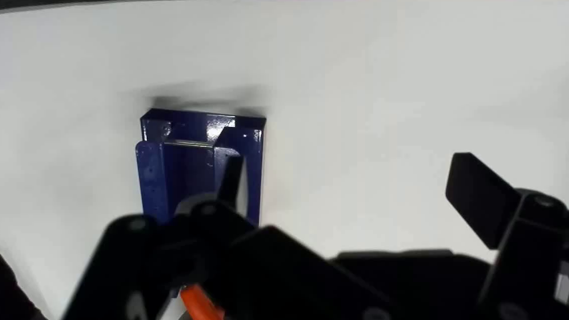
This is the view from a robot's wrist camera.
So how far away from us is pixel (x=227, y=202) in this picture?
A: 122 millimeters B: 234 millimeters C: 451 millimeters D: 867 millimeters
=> A
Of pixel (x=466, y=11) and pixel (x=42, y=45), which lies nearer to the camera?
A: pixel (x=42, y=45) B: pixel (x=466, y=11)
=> B
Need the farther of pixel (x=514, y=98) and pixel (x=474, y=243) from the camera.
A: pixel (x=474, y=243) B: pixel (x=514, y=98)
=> A
